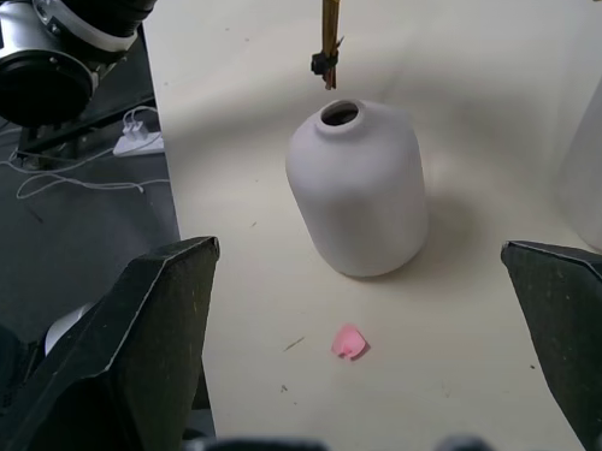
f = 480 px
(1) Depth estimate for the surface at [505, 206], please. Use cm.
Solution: Roughly 28.0 centimeters
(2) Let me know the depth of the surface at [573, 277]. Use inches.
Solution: Roughly 3.0 inches
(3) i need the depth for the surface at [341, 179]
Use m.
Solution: Roughly 0.219 meters
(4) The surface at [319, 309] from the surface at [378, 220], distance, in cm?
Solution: Roughly 6.7 centimeters
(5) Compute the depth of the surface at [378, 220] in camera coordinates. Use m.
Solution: Roughly 0.233 meters
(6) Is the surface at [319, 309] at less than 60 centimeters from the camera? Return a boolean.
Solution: True
